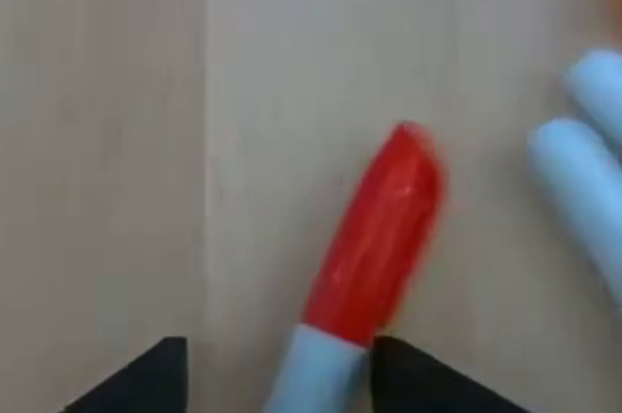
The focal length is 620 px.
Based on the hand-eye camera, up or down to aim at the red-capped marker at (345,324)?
up

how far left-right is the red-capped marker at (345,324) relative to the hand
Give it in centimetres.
right by 1.0 cm

